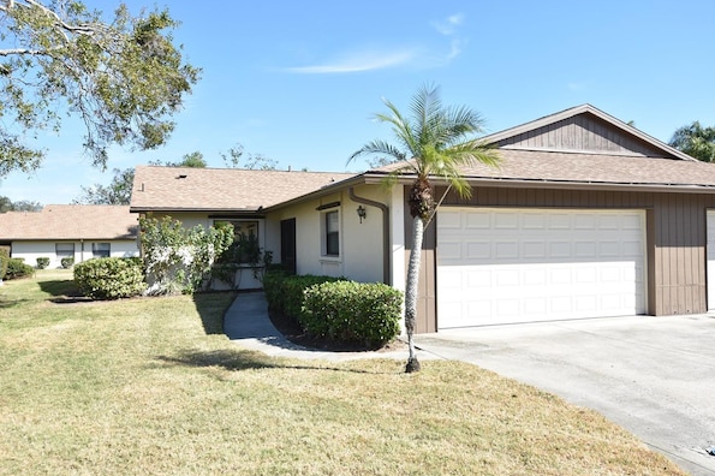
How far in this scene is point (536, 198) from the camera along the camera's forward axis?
31.1ft

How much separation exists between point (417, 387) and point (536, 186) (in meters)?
5.14

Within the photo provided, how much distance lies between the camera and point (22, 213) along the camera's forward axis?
3628cm

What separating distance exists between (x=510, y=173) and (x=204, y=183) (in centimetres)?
1259

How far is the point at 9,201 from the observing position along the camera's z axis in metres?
75.6

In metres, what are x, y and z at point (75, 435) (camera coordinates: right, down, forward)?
(-2.49, 1.75, 4.40)

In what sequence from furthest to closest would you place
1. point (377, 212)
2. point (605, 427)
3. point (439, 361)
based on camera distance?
1. point (377, 212)
2. point (439, 361)
3. point (605, 427)

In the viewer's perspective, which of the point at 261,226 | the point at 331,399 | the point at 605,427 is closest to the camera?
the point at 605,427

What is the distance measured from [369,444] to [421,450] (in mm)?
425

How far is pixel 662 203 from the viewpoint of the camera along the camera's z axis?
10.4 metres

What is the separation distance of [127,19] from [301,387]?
12668 mm

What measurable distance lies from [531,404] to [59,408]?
4.85m

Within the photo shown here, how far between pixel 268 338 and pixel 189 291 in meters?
7.72

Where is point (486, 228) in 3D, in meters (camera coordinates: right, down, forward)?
(2.44, -0.17, 9.33)

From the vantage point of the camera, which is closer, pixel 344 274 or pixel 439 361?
pixel 439 361

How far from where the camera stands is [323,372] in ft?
20.6

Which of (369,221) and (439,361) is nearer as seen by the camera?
(439,361)

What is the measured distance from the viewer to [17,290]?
18.9 m

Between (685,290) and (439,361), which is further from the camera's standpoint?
(685,290)

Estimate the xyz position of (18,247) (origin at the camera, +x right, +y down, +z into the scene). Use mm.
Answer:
(-22834, 610, 33684)

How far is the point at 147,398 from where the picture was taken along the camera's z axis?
5.39 meters

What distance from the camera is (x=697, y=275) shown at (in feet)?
35.0

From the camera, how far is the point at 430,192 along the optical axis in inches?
240
